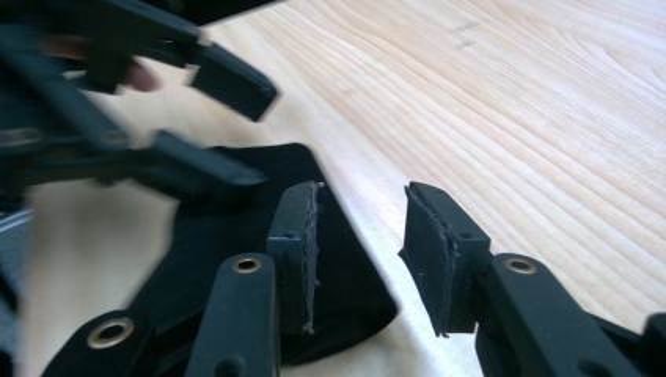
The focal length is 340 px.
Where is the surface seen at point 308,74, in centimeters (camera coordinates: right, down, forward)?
(-1.7, -8.1, 24.5)

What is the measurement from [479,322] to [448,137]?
138 millimetres

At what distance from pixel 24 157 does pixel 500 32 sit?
0.286 m

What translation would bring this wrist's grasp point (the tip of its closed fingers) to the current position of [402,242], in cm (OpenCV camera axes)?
(2.3, 1.8, 4.0)

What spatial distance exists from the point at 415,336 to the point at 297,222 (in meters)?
0.079

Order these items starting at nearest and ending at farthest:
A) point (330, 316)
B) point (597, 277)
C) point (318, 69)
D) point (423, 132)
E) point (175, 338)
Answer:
1. point (175, 338)
2. point (330, 316)
3. point (597, 277)
4. point (423, 132)
5. point (318, 69)

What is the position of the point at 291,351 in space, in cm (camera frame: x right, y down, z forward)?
(-1.1, 4.5, 9.5)

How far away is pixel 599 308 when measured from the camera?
0.127m

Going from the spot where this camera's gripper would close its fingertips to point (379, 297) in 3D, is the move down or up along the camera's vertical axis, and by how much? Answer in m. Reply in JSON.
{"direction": "down", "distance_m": 0.027}

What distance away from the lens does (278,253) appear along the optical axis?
0.072 meters

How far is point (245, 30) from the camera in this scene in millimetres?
298

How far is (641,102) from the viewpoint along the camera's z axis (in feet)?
0.630

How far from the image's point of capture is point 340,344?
0.339 feet

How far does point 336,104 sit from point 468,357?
6.18 inches

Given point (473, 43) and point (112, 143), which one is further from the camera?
point (473, 43)

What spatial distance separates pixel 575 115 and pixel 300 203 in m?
0.184

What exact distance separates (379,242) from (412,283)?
23 millimetres

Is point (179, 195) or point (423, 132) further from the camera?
point (423, 132)

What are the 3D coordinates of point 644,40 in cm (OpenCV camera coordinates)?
(21.0, -10.0, 22.9)

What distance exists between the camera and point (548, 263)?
0.139 m

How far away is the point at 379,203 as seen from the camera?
0.167 meters

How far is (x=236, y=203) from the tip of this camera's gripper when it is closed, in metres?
0.039

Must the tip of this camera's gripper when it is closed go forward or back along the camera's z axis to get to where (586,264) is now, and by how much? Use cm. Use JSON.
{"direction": "forward", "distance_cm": 2.5}

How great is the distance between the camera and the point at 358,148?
0.192 m

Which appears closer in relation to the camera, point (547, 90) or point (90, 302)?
point (90, 302)

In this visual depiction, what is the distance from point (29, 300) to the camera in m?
0.152

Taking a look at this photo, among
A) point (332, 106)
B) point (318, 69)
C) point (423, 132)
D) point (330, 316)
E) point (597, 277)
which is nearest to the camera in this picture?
point (330, 316)
